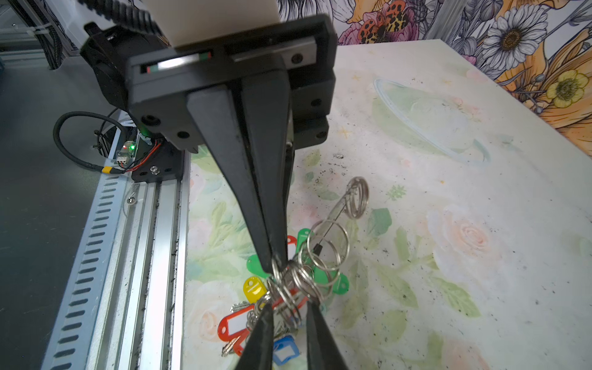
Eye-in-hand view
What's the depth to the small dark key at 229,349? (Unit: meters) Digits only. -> 0.211
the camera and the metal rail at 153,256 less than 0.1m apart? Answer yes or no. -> No.
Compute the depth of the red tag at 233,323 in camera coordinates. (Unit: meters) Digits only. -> 0.221
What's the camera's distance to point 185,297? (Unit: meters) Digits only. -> 0.237
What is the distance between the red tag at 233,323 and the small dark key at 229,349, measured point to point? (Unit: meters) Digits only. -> 0.022
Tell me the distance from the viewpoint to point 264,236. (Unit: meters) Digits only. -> 0.091
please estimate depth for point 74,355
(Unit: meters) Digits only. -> 0.205
